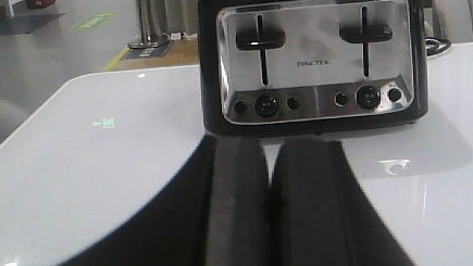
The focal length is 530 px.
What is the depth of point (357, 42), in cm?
58.1
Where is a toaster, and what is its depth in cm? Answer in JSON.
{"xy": [311, 47], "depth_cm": 59.4}
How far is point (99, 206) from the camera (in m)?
0.516
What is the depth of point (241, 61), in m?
0.591
